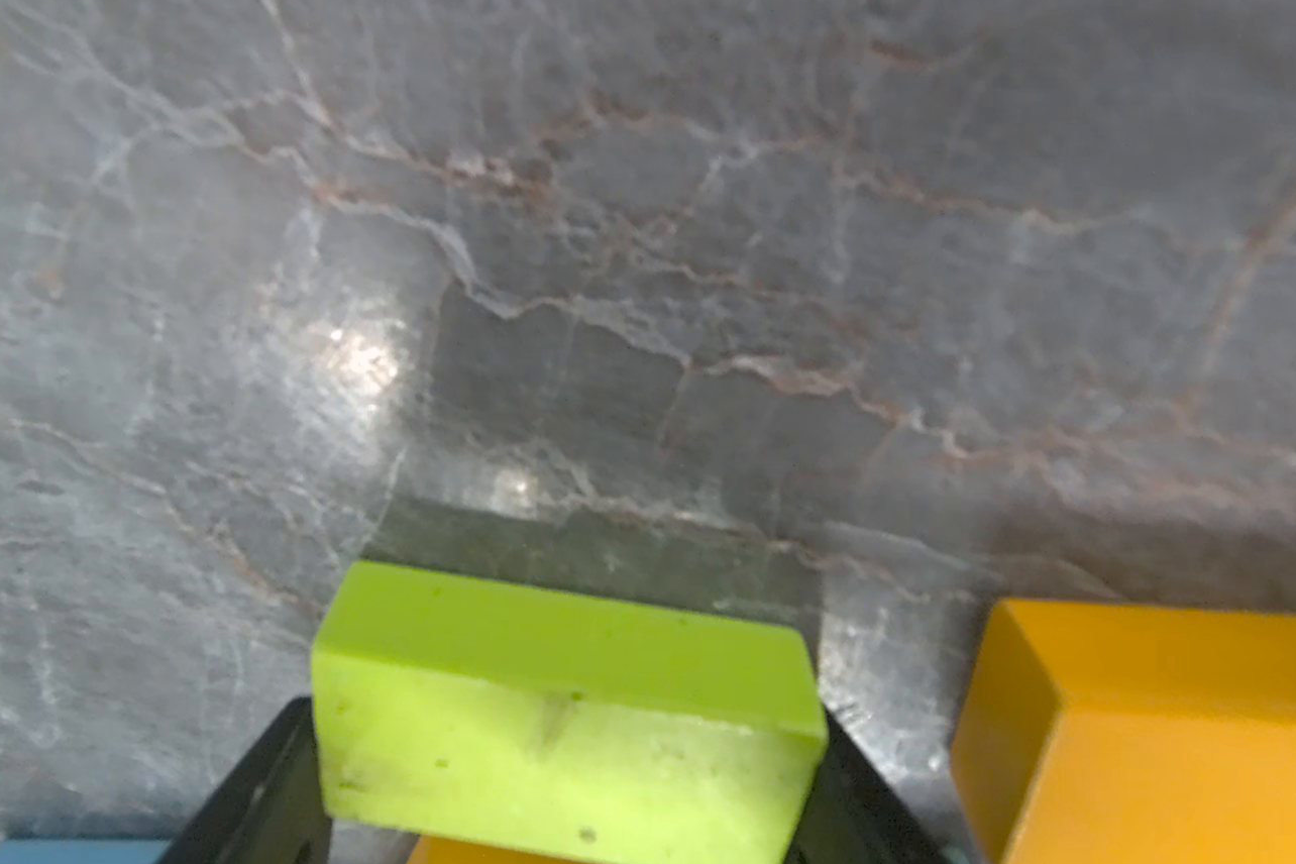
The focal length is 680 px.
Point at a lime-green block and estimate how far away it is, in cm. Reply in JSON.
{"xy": [531, 720], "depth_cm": 7.9}
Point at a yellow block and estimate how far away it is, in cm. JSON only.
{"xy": [1244, 758], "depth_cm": 7.1}
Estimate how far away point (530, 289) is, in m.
0.073
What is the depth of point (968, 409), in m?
0.073
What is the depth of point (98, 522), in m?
0.092
